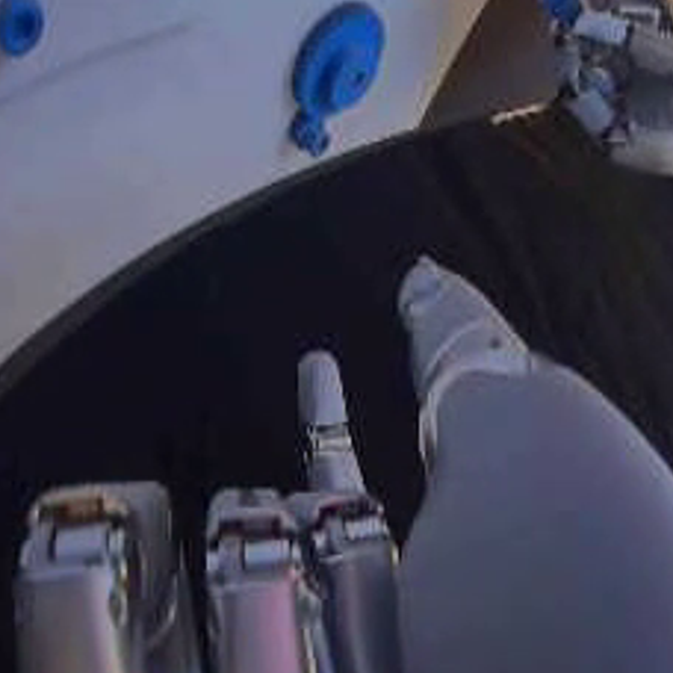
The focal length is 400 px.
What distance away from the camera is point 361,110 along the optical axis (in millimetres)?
291

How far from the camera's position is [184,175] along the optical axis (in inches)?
8.28

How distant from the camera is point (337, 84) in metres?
0.22

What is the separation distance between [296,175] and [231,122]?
0.09 metres

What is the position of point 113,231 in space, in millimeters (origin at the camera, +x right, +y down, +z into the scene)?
(-115, -47, 194)

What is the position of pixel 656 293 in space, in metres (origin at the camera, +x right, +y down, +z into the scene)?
(1.000, -0.165, 1.006)

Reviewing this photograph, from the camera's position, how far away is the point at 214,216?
255mm

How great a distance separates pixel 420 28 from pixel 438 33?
27 millimetres

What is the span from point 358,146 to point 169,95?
0.614 feet

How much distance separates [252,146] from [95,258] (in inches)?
3.97

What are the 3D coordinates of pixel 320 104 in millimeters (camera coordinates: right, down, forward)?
(-13, -111, 231)

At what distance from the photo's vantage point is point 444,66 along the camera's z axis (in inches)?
12.54

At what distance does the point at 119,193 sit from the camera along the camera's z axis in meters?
0.18

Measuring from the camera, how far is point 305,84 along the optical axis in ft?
0.70

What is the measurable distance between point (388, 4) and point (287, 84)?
7.2 cm

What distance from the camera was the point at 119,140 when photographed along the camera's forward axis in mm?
161

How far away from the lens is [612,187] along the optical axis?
1156 millimetres
